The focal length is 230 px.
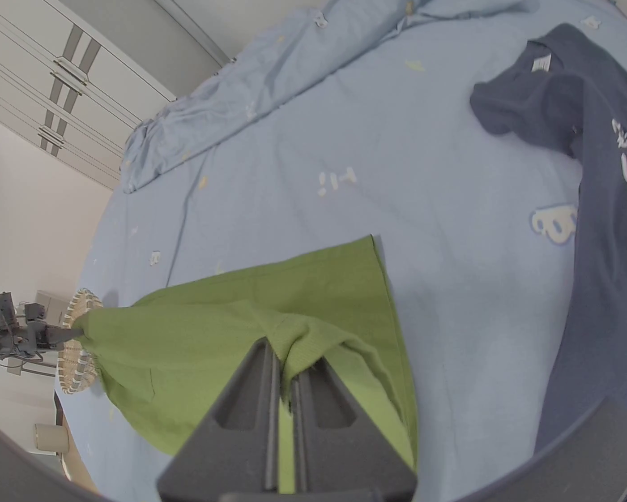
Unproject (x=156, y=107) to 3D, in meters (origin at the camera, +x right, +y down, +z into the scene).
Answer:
(-0.821, -0.751, 0.904)

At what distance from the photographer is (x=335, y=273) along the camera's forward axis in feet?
0.712

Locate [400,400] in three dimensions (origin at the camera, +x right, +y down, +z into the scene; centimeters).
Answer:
(6.6, 11.1, 15.6)

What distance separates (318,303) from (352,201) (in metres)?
0.114

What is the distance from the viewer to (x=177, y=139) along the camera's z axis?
1.767 ft

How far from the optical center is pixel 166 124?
612 mm

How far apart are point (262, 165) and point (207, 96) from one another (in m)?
0.403

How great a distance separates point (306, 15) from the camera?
0.399m

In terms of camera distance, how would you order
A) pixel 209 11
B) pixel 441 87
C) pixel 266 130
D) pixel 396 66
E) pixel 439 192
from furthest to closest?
1. pixel 209 11
2. pixel 266 130
3. pixel 396 66
4. pixel 441 87
5. pixel 439 192

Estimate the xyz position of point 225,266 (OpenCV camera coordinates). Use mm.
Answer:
(-121, 23, 306)

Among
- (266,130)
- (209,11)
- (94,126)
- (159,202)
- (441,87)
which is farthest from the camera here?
(94,126)

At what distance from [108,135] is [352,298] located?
1.789m

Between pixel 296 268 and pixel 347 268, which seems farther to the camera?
pixel 296 268

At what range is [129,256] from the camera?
0.495m

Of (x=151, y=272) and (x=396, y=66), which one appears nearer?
(x=396, y=66)

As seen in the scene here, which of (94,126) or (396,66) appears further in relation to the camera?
(94,126)

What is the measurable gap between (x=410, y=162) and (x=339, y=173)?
8.2 centimetres

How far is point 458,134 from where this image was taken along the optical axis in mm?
213

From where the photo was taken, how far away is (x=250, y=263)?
0.938ft

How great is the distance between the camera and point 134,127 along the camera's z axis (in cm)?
101.5

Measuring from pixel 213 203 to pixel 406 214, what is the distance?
314 millimetres

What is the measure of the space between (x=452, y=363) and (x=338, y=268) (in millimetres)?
124

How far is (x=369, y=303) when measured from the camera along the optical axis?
0.195m
